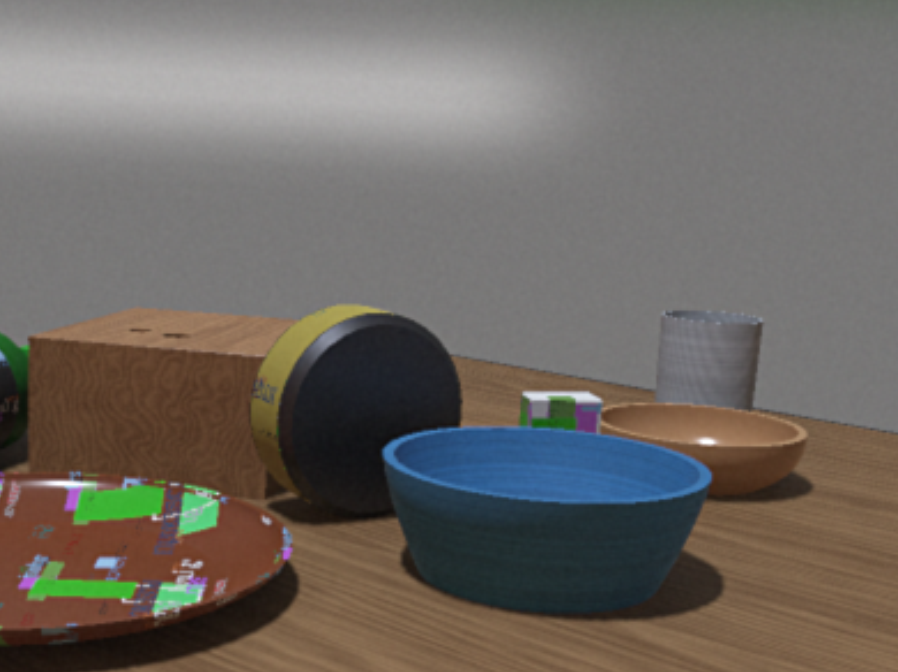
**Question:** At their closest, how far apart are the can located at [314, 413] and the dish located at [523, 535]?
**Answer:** 22 mm

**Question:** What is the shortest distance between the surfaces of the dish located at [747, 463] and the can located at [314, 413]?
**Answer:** 91 mm

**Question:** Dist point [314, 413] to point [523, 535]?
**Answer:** 123 mm

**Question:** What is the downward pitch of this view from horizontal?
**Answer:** 8°

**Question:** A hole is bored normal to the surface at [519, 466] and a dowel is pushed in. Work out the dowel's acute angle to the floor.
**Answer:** 17°

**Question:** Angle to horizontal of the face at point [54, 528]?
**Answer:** 2°

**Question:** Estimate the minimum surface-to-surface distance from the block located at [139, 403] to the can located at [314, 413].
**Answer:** 9 mm

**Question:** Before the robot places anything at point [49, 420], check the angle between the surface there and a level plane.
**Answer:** 90°

